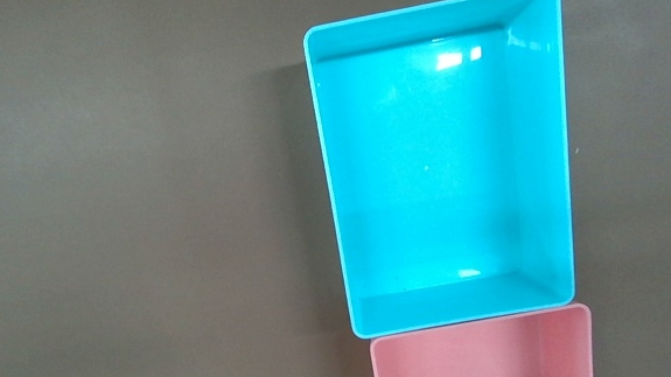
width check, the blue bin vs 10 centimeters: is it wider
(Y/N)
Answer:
Y.
